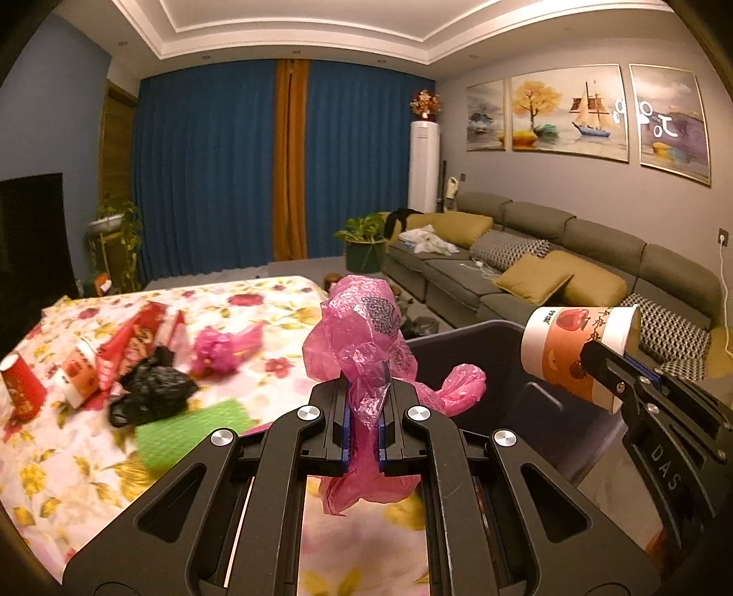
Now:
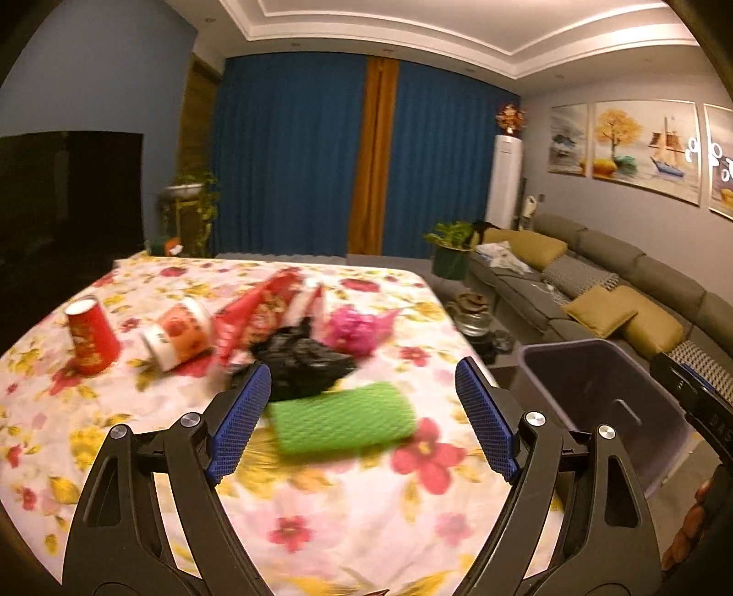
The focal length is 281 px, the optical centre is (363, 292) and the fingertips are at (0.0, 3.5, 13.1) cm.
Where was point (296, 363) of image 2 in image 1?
[148, 390]
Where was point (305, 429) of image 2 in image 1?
[157, 448]
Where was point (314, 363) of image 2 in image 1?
[158, 388]
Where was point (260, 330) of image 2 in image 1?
[133, 362]
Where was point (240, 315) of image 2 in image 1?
[116, 350]
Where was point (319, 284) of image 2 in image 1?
[179, 311]
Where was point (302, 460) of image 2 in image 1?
[162, 473]
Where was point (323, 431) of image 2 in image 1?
[171, 448]
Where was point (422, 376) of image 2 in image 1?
[282, 387]
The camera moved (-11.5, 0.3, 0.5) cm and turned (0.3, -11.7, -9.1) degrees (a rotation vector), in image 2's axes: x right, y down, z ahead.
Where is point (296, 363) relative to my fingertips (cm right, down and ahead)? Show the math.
Match in image 1: (148, 390)
Lens distortion: too large to triangulate
Estimated depth ≈ 22.8 cm
Right of the camera ≈ -5.7 cm
Down from the camera ≈ 6.1 cm
Offset = (right, down, depth) - fingertips = (-5.7, 6.1, 22.8) - (0.0, 3.5, 13.1) = (-5.7, 2.6, 9.7) cm
Between the fingers? no
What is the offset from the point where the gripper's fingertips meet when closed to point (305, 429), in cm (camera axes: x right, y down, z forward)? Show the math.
Match in image 1: (157, 448)
Lens distortion: too large to triangulate
Estimated depth ≈ 19.1 cm
Right of the camera ≈ -4.4 cm
Down from the camera ≈ 10.4 cm
Offset = (right, down, depth) - fingertips = (-4.4, 10.4, 19.1) - (0.0, 3.5, 13.1) = (-4.4, 6.9, 6.0) cm
Between the fingers? no
